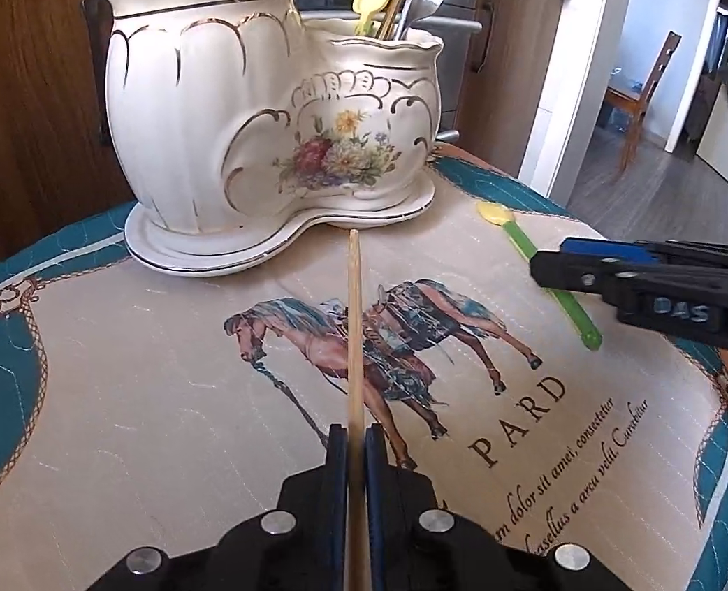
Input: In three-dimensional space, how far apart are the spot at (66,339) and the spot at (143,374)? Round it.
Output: In the real scene, the spot at (66,339) and the spot at (143,374) are separated by 2 in, point to point.
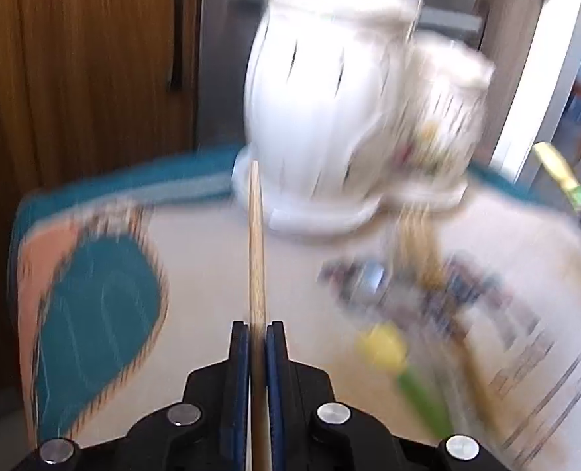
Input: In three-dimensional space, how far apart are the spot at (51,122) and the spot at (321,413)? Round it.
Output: In the real scene, the spot at (51,122) and the spot at (321,413) are separated by 16 in, point to point.
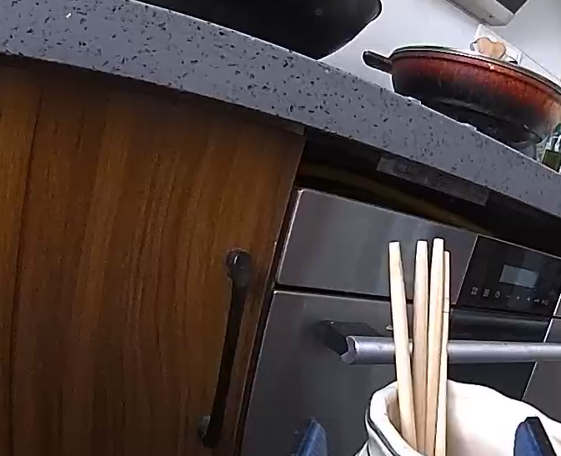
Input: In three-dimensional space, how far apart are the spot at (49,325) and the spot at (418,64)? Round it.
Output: In the real scene, the spot at (49,325) and the spot at (418,64) are separated by 26 in, point to point.
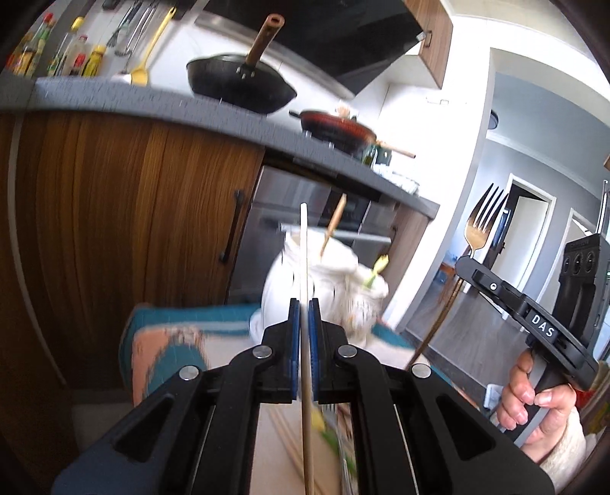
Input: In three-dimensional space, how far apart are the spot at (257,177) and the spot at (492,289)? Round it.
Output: In the real scene, the spot at (257,177) and the spot at (492,289) are separated by 16 in, point to point.
